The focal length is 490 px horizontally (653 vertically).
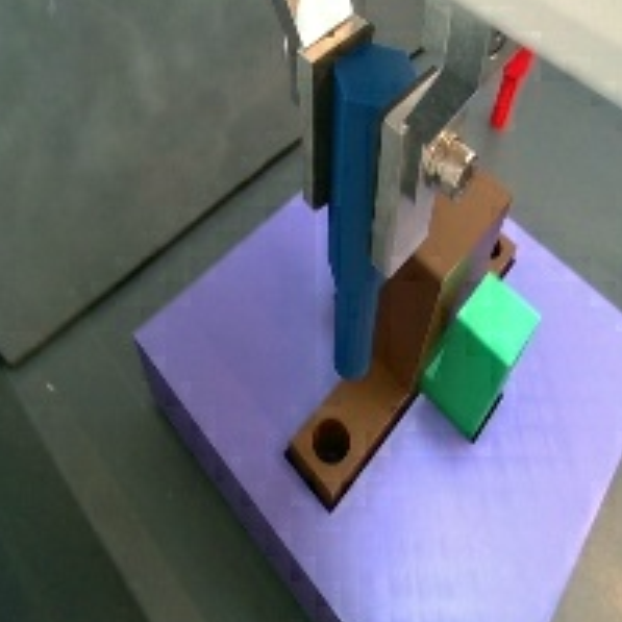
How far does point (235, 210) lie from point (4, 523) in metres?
0.24

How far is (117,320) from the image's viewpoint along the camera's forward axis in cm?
34.9

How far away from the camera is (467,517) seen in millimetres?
239

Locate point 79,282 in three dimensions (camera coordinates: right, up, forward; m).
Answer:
(-0.160, 0.015, 0.343)

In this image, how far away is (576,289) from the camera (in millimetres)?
313

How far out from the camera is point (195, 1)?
1.253 ft

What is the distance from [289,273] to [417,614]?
161mm

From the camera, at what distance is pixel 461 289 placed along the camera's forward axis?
235 mm

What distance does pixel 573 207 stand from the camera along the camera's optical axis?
17.00 inches

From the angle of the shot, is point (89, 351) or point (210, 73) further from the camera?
point (210, 73)

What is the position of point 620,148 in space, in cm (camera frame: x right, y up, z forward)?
(31.3, 12.3, 47.8)

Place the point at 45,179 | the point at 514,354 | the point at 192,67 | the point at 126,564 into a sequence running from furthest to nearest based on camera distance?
the point at 192,67 > the point at 45,179 > the point at 126,564 > the point at 514,354

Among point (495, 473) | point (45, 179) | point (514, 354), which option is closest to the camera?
point (514, 354)

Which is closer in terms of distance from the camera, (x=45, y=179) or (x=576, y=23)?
(x=576, y=23)

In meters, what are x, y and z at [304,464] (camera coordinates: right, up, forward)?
(-0.003, -0.056, 0.241)

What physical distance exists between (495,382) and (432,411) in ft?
0.15

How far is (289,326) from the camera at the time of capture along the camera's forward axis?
28.8 cm

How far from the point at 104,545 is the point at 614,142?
0.52 meters

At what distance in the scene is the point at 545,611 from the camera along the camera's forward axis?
220mm

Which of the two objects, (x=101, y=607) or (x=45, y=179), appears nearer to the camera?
(x=101, y=607)

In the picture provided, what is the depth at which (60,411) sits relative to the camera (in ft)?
1.03

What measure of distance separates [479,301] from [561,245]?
0.733 ft

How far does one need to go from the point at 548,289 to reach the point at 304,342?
0.534 feet
